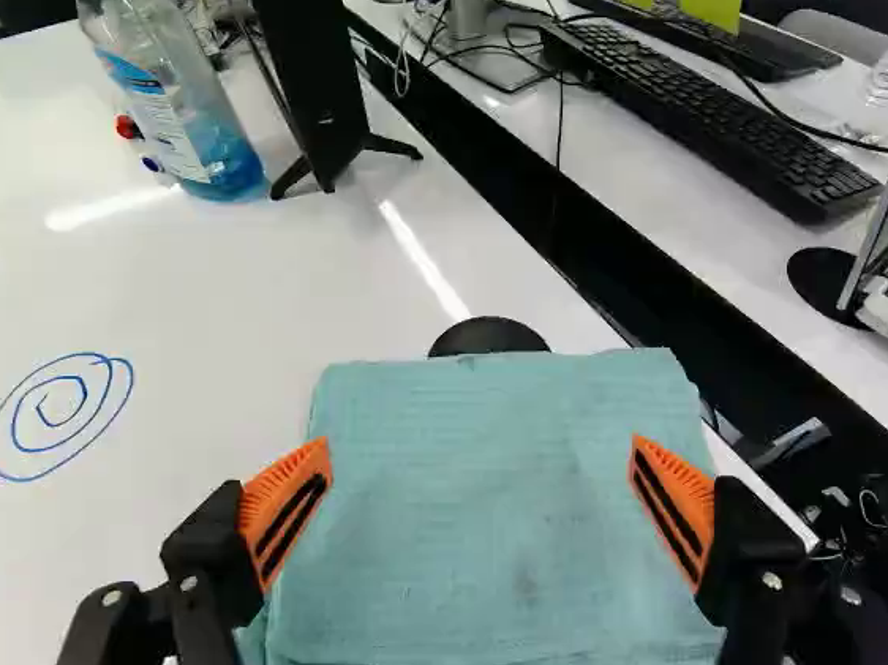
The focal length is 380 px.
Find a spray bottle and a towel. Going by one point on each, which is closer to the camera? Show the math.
Spray bottle: pixel (169, 95), depth ~ 27.8 cm
Towel: pixel (493, 522), depth ~ 19.1 cm
Comparison: 19.1 < 27.8
Closer: towel
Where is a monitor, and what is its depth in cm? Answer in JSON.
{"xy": [308, 65], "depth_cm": 24.4}
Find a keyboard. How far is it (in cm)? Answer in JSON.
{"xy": [700, 112], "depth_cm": 39.2}
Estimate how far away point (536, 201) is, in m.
0.398
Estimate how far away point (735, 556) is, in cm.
10.8
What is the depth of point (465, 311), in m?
0.286
